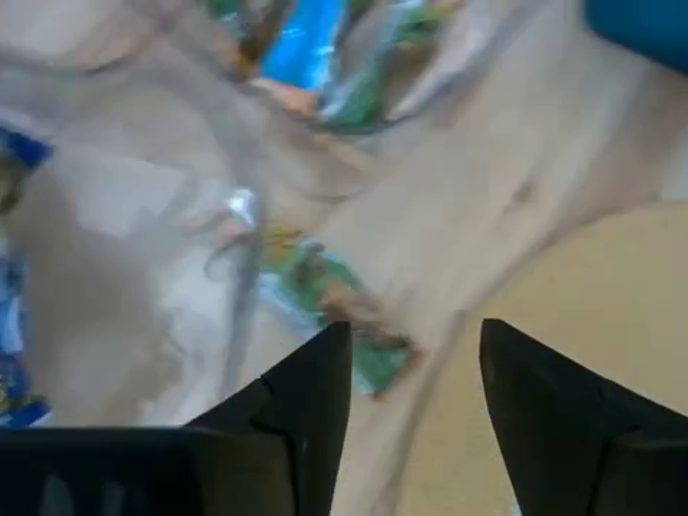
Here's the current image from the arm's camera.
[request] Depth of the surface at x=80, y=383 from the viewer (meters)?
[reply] It's roughly 0.217 m from the lens.
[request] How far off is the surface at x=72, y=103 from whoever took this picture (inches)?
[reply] It's roughly 9.4 in from the lens.
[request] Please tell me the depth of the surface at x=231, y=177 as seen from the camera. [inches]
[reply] Looks like 9.3 in.
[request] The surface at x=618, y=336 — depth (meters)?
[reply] Looks like 0.228 m.
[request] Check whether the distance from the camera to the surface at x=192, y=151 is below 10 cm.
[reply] nope
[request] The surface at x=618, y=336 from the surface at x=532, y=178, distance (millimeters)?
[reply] 93 mm or so.
